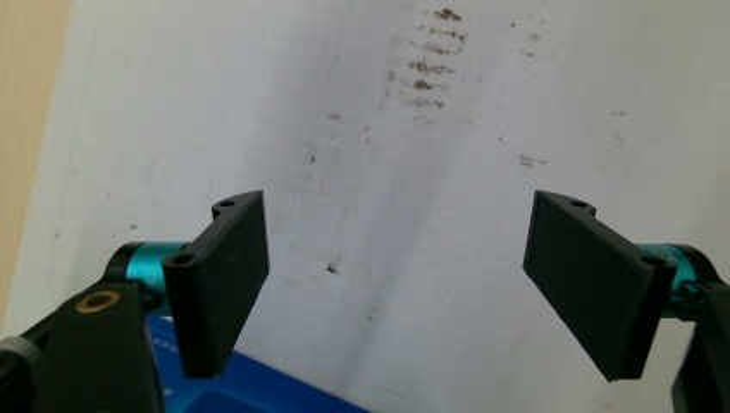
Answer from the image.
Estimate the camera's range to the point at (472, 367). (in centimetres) It's 25.1 centimetres away.
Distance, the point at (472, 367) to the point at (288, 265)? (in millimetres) roughly 144 millimetres
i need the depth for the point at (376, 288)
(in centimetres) Close to 25.6 centimetres.
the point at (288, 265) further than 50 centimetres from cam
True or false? false
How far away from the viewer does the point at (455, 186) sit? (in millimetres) Somewhere near 242 millimetres.
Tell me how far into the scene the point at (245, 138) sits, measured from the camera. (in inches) 10.2 inches from the camera.
